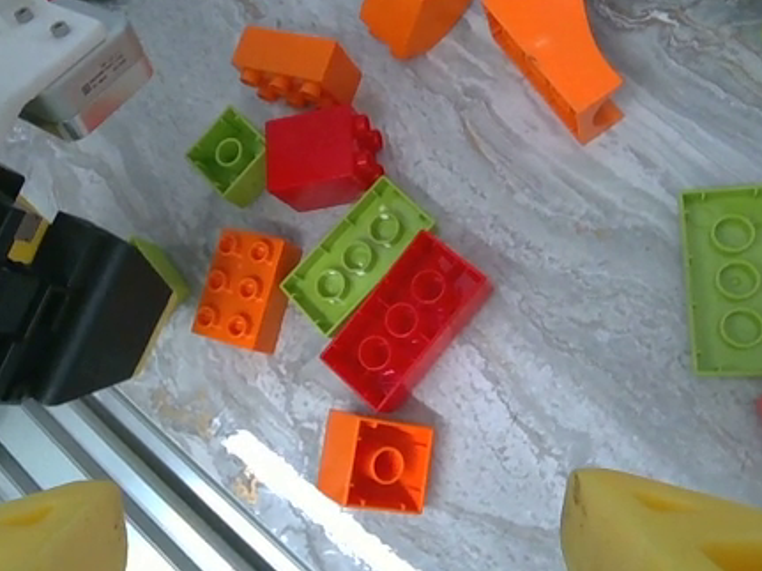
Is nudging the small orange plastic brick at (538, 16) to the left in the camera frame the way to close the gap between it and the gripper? Yes.
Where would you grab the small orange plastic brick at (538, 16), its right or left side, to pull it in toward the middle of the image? Left.
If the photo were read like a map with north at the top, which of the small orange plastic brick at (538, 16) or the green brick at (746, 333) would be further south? The green brick.
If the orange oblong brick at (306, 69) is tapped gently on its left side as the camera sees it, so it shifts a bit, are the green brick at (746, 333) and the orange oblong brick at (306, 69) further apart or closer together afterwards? Closer together.
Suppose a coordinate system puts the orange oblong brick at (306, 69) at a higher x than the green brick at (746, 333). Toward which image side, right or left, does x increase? Left.
